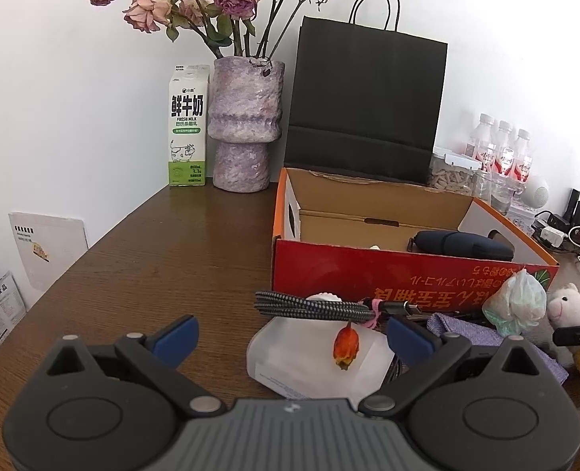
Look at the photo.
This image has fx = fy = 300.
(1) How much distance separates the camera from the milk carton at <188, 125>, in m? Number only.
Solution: 0.486
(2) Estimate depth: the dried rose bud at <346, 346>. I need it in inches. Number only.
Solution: 6.1
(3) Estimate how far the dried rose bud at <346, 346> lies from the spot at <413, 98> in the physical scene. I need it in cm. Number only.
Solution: 43.3
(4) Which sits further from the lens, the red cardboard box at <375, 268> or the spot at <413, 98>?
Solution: spot at <413, 98>
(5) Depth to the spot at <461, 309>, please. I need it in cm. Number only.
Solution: 25.4
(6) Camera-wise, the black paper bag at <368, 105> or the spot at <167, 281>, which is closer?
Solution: spot at <167, 281>
